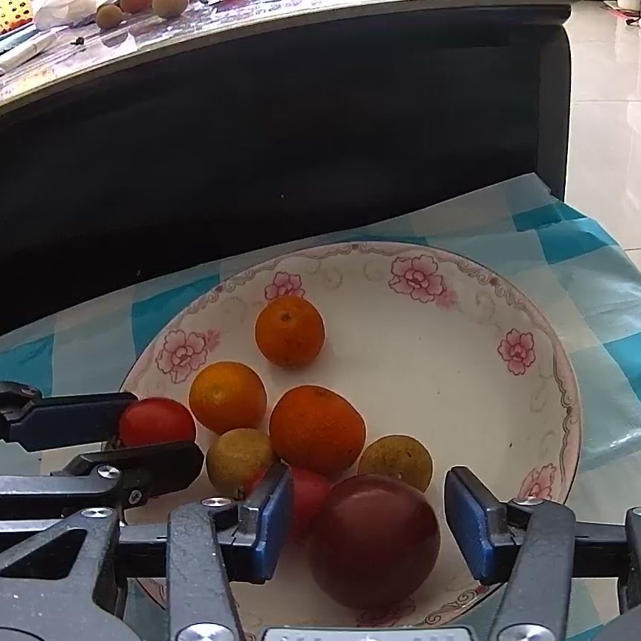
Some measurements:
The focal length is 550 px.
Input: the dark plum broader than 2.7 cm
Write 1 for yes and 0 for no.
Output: 1
